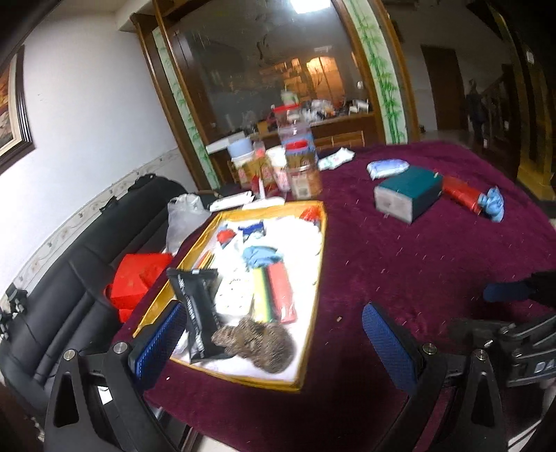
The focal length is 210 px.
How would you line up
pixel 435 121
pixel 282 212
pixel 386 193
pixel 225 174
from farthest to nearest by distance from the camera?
pixel 435 121
pixel 225 174
pixel 282 212
pixel 386 193

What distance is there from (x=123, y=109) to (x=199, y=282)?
5.607ft

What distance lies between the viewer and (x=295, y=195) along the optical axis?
0.509 metres

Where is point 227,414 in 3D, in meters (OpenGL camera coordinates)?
(-0.048, -0.178, -0.159)

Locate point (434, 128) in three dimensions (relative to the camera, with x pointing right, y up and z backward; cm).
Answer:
(337.6, 235.9, -310.1)

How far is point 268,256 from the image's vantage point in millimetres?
308

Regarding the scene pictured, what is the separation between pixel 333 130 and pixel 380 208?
1018 mm

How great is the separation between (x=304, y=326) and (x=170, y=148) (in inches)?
75.83

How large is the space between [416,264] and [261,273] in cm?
21.8

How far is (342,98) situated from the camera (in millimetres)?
1162

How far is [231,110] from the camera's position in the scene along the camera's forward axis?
4.660 feet

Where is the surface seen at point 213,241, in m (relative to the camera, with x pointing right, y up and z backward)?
(-0.125, -0.003, -0.425)

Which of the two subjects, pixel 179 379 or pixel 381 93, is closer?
pixel 179 379

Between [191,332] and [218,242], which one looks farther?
[218,242]

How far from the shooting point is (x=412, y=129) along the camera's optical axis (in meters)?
1.054

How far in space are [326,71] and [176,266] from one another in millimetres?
1469

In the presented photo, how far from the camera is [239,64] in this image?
1163mm

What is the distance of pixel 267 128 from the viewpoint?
1.344 meters

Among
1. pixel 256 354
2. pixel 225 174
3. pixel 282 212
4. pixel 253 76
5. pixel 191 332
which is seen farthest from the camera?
pixel 225 174

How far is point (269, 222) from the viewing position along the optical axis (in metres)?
0.403

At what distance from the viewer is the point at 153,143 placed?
144.0 centimetres

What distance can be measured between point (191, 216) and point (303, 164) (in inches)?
29.76

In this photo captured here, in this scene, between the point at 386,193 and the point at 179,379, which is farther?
the point at 386,193
